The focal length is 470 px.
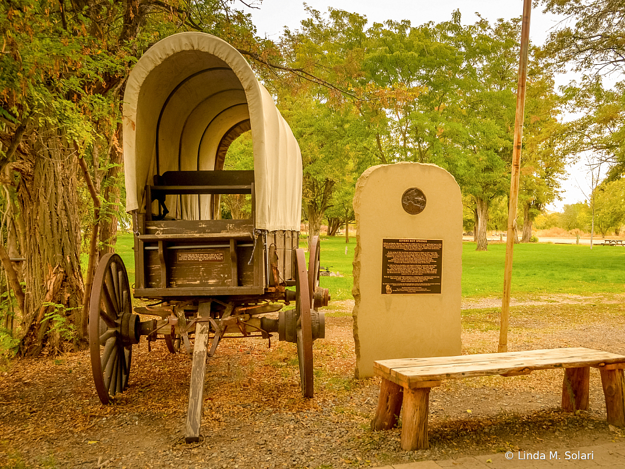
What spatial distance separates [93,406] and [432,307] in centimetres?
385

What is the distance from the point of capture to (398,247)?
5.57 metres

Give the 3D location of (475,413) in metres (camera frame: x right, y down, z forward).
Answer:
(1.51, 1.65, 4.37)

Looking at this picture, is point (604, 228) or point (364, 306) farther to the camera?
point (604, 228)

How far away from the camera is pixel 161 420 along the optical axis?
170 inches

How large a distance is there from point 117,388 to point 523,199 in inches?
1210

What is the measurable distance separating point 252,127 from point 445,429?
3263mm

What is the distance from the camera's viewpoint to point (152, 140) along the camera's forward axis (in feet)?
17.3

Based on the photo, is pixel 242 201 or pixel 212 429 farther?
pixel 242 201

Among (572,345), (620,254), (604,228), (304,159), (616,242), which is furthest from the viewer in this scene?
(604,228)

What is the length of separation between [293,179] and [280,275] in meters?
2.08

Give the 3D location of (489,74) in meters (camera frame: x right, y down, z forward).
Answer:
(7.32, -6.59, 19.53)

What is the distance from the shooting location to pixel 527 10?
5.53 meters

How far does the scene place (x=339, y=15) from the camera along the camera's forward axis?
17.7 meters

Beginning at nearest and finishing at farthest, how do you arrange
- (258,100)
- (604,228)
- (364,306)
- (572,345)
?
1. (258,100)
2. (364,306)
3. (572,345)
4. (604,228)

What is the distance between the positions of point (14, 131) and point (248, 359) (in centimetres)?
403

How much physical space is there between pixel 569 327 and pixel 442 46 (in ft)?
38.3

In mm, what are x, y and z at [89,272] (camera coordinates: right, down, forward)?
(-2999, 513, 6359)

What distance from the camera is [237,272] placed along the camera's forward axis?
4.61 metres

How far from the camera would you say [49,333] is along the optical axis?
6.38 meters

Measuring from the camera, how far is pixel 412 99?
15562 millimetres

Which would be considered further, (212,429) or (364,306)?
(364,306)

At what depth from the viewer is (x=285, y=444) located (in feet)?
12.3
